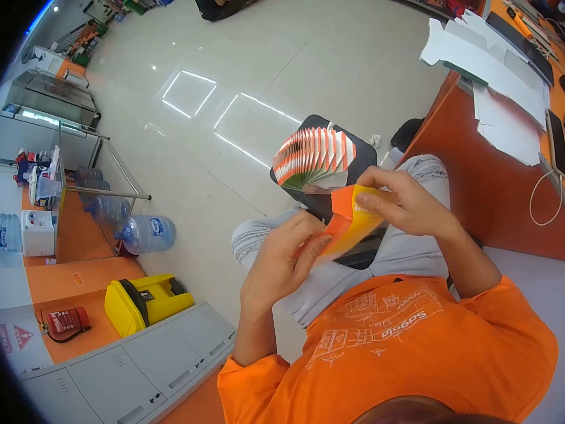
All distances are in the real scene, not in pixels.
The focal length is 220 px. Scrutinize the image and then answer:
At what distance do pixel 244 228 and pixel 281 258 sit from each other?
1.198 ft

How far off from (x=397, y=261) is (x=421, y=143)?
0.374 m

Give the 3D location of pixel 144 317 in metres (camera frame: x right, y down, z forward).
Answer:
(-0.767, 0.556, 0.897)

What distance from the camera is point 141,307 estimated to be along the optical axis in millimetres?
925

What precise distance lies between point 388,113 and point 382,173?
135.5 cm

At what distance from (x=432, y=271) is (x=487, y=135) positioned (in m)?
0.336

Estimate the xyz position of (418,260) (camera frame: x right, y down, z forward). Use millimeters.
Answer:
(337, 123, 453)

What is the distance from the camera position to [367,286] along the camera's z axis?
1.544ft

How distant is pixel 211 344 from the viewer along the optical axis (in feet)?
3.148

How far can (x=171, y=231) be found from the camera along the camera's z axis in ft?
4.650

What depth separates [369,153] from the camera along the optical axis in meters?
0.643

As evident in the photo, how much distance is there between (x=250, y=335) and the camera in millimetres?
289

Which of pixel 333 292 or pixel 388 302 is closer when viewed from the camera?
pixel 388 302

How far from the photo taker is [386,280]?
17.79 inches

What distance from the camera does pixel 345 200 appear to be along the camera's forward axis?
26.7 centimetres

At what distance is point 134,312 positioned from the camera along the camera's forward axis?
2.819 ft

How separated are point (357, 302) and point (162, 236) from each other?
4.343 ft

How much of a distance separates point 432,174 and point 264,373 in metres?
0.577

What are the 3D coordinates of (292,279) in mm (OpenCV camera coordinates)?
(11, 83, 258)
